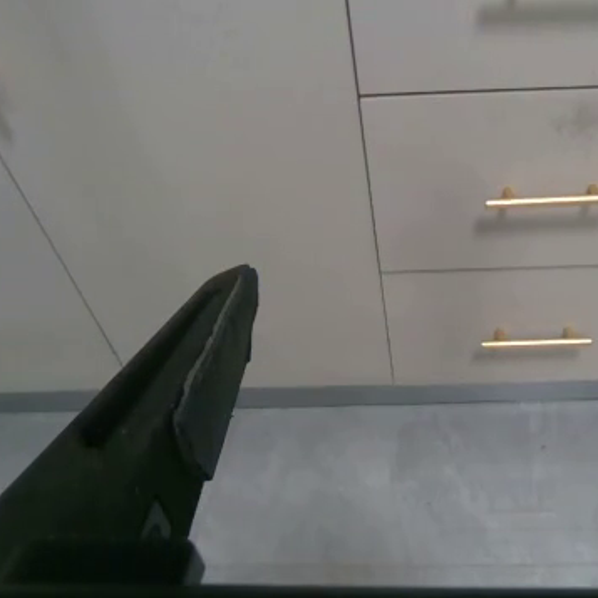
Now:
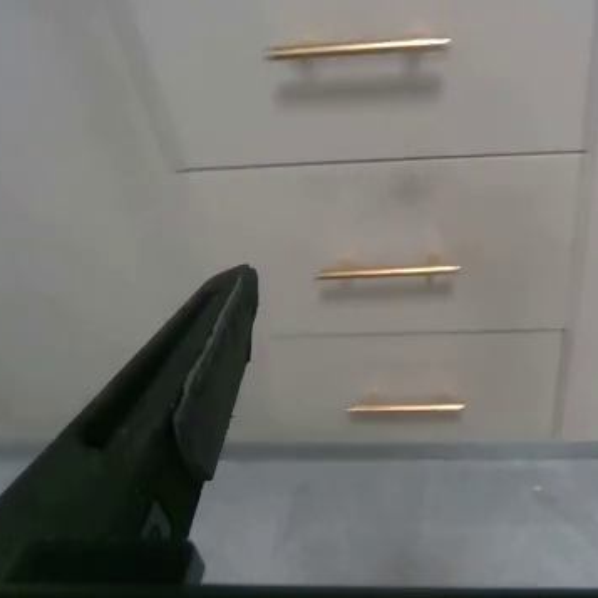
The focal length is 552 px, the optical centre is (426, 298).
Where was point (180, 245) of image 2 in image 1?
[348, 176]
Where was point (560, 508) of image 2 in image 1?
out of view
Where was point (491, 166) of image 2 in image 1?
out of view
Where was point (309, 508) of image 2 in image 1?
[429, 447]
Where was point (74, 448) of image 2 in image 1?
on the gripper
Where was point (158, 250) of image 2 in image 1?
[324, 182]
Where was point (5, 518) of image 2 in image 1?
on the gripper
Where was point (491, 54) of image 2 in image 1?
out of view
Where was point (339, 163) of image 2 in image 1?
[526, 90]
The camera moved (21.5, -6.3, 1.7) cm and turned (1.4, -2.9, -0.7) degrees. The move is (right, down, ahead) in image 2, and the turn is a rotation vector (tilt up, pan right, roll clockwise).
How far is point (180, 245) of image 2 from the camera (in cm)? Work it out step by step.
Match in image 1: (348, 176)
Lens distortion: small
Without the rotation = (348, 176) rotated by (-1.4, 2.9, 0.7) degrees = (378, 190)
Parallax in x = 378 - 180 = 198 px
Pixels from centre = 378 - 426 = -48 px
Depth = (focal length * move right - pixels from centre * move ahead) / parallax = (552 * 21.5 - (-48) * 1.7) / 198 = (11868 - (-81.6)) / 198 = 11949.6 / 198 = 60.4 cm
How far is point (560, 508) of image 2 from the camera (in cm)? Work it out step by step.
Match in image 1: out of view, so can't triangulate
Depth ≈ 77.8 cm
